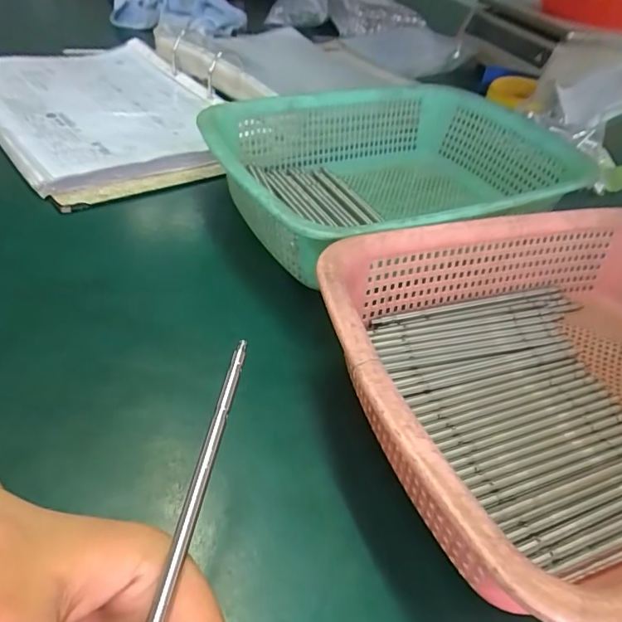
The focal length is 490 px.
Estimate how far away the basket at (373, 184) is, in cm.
42.6
